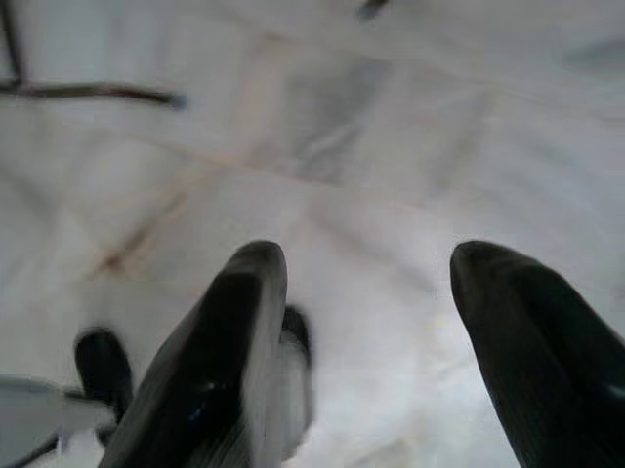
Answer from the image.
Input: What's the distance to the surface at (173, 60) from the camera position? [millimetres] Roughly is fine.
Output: 785 millimetres.
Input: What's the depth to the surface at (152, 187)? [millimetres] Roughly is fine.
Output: 742 millimetres.
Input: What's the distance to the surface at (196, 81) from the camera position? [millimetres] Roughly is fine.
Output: 779 millimetres.
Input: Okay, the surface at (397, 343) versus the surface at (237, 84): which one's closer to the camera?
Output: The surface at (397, 343).
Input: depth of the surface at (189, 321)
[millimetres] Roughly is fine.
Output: 63 millimetres.
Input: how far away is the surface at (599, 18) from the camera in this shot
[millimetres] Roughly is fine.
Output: 787 millimetres.
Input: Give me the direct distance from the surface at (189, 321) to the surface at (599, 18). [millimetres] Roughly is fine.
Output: 1034 millimetres.
